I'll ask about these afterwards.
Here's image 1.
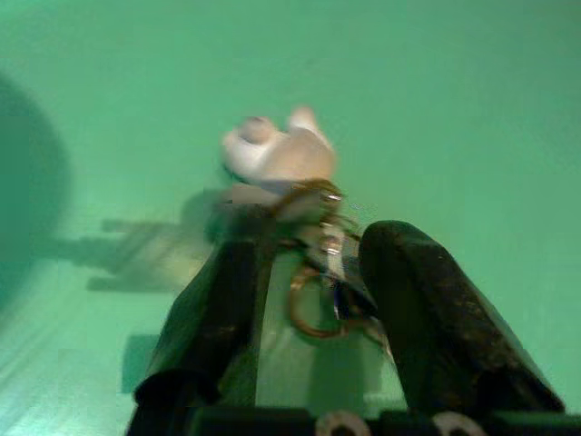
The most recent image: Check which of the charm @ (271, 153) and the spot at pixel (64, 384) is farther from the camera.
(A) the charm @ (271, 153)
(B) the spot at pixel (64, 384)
(A)
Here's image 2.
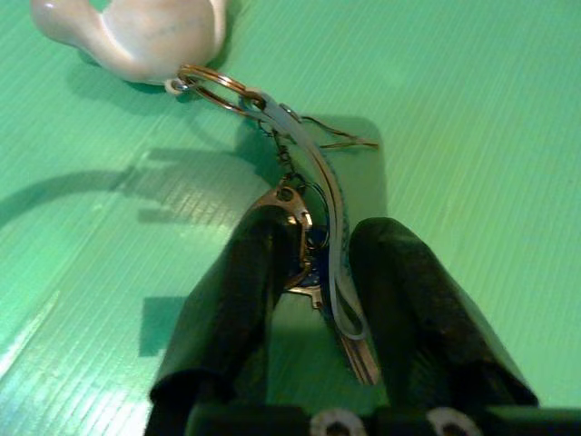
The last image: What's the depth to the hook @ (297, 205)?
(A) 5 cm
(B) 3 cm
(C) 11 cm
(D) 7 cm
(C)
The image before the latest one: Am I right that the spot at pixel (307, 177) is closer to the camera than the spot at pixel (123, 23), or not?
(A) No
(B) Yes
(B)
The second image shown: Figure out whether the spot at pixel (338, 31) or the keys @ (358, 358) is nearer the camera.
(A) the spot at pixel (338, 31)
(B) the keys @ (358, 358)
(B)
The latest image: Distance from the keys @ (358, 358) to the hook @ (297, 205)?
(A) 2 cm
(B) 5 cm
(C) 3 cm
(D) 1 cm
(B)
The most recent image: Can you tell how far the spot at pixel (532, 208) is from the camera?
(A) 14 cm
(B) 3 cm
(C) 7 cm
(A)
